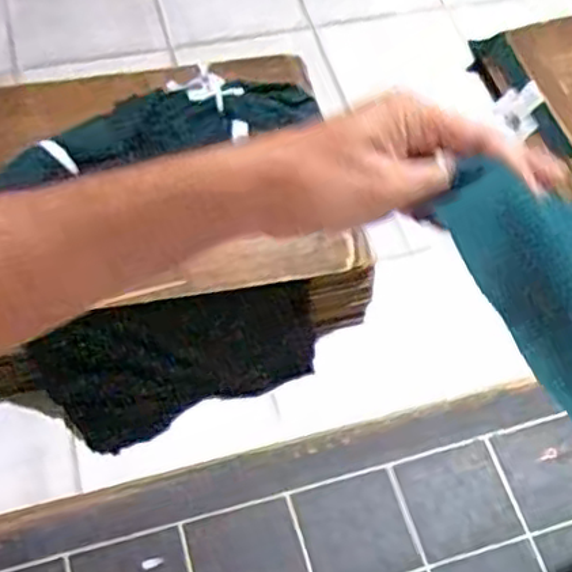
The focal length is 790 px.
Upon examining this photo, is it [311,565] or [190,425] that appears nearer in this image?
[311,565]

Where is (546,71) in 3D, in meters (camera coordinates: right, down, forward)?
(0.653, -0.537, 1.979)

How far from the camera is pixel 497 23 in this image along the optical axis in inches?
97.32

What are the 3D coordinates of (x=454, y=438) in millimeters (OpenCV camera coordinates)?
(162, 146, 749)

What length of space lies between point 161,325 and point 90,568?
0.90m

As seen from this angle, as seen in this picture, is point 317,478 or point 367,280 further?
point 367,280

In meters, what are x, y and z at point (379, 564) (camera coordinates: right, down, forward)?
(0.083, 0.246, 0.688)

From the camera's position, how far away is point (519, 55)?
6.641 feet

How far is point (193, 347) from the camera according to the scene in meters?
1.61

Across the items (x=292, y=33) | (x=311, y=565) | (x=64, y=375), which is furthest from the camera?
(x=292, y=33)

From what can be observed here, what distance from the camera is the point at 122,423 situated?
1603 millimetres

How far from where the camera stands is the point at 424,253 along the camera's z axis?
182.4 centimetres

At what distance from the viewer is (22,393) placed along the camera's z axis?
157.0cm

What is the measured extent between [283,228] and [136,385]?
1250 mm

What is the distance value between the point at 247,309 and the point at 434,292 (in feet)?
1.65

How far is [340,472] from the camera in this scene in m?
0.74

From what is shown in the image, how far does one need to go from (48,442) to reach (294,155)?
135.5 cm

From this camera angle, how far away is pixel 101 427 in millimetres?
1594

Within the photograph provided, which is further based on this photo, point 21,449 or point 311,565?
point 21,449

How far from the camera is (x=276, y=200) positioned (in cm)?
38.8

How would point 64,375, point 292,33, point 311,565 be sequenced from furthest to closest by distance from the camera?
point 292,33
point 64,375
point 311,565

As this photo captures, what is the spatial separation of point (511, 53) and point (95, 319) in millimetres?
1288

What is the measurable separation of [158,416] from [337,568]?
0.98m
